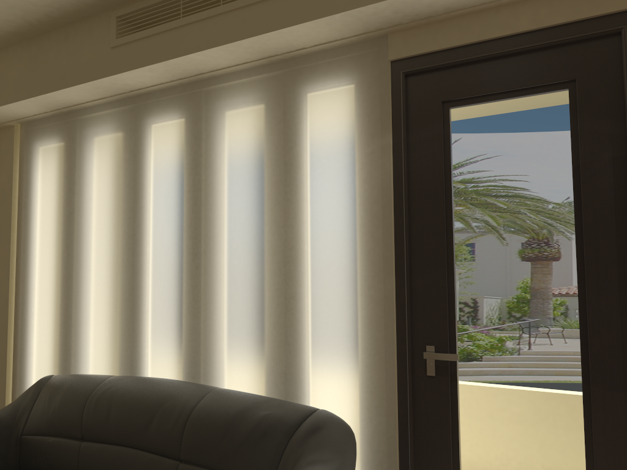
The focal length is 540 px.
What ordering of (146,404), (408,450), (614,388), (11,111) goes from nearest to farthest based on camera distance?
(614,388)
(408,450)
(146,404)
(11,111)

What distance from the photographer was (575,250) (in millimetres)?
2175

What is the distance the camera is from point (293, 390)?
8.83 feet

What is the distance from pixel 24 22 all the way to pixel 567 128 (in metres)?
3.10

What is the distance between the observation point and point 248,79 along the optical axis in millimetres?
2948

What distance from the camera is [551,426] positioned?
85.8 inches

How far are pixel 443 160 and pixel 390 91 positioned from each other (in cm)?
42

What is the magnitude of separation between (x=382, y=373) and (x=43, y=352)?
246 cm

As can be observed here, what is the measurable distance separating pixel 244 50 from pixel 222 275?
1.18 meters

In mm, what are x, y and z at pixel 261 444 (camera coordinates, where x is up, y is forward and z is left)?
(-893, 2313, 223)

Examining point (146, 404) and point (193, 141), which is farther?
point (193, 141)

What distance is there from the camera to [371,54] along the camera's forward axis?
2591 mm

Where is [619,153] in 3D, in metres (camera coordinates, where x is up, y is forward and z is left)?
(0.31, 2.09, -1.18)

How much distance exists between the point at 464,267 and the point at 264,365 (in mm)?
1130

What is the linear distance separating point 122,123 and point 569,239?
265 cm

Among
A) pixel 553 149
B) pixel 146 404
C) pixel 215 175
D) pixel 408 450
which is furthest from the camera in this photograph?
pixel 215 175

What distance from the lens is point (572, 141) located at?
2.19m

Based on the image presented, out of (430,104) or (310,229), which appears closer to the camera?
(430,104)

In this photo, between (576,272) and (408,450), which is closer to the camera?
(576,272)

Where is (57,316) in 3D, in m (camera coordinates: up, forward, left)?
(-0.55, 3.62, 1.71)

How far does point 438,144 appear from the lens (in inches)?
96.3

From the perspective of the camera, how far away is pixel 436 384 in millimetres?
2385

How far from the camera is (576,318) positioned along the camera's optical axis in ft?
7.08
